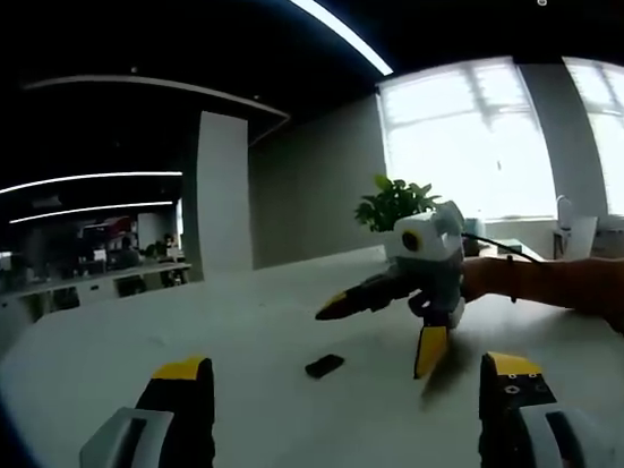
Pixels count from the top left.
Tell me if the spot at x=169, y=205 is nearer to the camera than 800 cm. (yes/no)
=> yes
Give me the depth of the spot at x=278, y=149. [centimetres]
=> 374.1 cm
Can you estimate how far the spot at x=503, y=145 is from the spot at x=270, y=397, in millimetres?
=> 2588 mm
